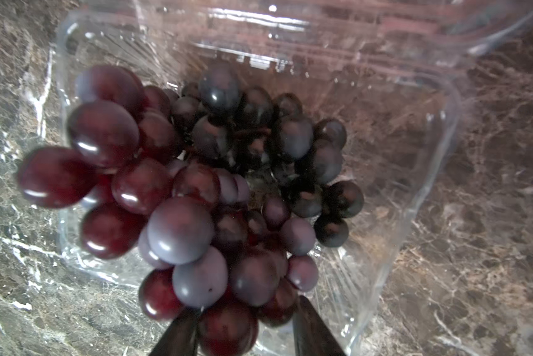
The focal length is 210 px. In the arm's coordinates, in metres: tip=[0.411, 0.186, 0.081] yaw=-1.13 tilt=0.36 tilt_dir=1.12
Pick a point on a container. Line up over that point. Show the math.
Container: at (372, 57)
Going straight down, the gripper lands at: (245, 306)
Gap right in the picture ≈ 0.059 m
Gap up in the picture ≈ 0.113 m
Picture right, in the arm's axes = (cos(yaw), sin(yaw)) = (cos(-1.13), sin(-1.13)) = (0.427, -0.904)
Picture up, in the arm's axes = (-sin(yaw), cos(yaw)) = (0.904, 0.427)
Move = gap right * picture right + gap up * picture up = 0.059 * (0.427, -0.904) + 0.113 * (0.904, 0.427) = (0.127, -0.005) m
Target = tip + move = (0.411, 0.186) + (0.127, -0.005) = (0.538, 0.181) m
Distance to move = sqrt(0.127^2 + (-0.005)^2) = 0.127 m
Lined up before the move (within 0.02 m)? 0.127 >= 0.02, so no
